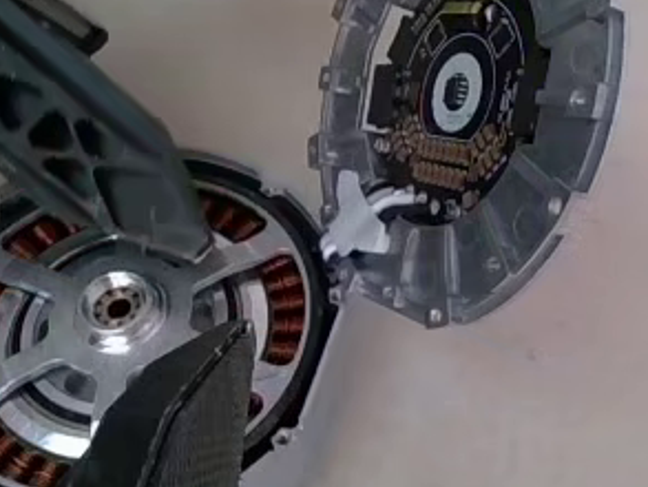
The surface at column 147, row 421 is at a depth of 7.3 cm.
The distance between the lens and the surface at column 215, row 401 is 8.2 cm.
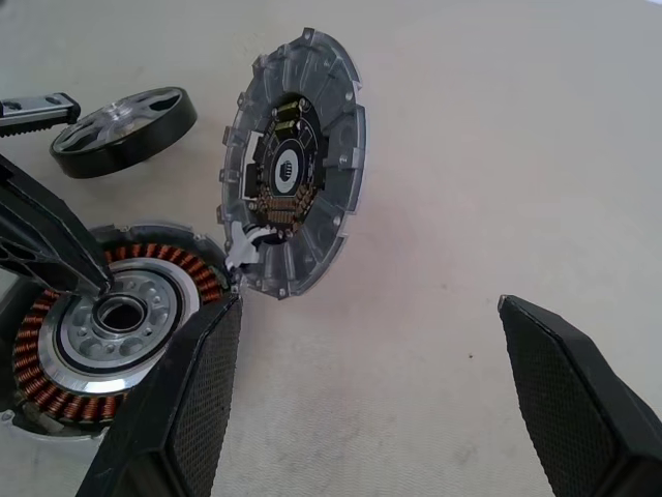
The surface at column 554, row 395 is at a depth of 7.4 cm.
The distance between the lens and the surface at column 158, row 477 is 5.8 cm.
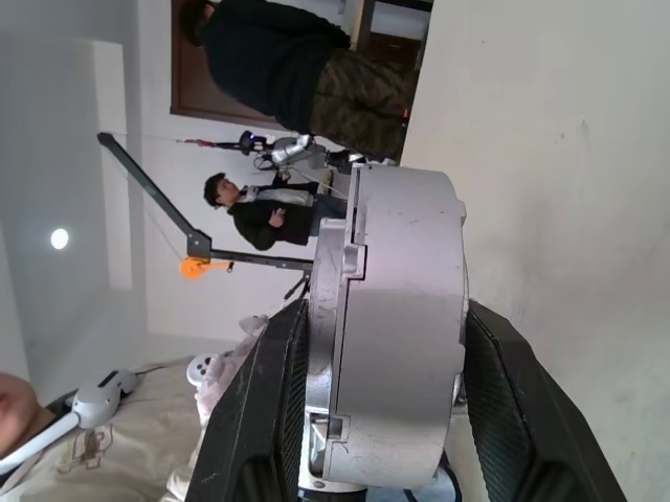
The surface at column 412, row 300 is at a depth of 8.2 cm.
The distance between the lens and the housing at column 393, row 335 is 8.1 cm.
